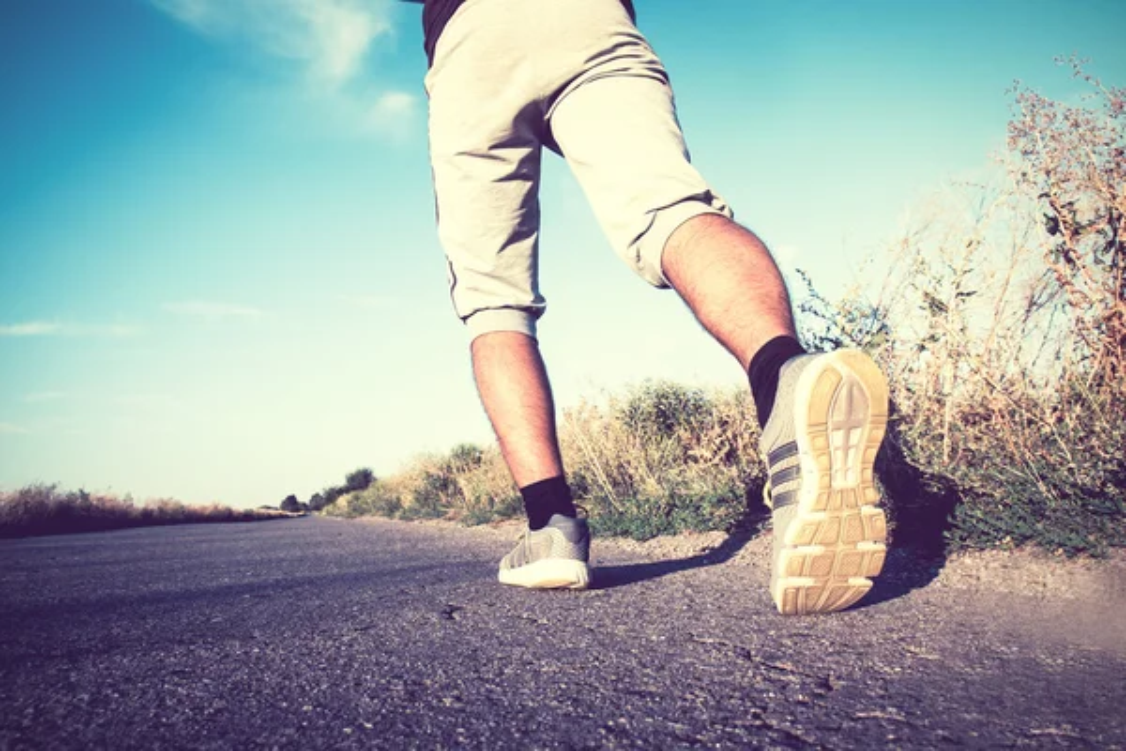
longest side of the running shoe at (824, 481): 0.276 m
width of the running shoe at (824, 481) in scene: 0.114 m
depth of the black sock at (770, 372): 0.835 m
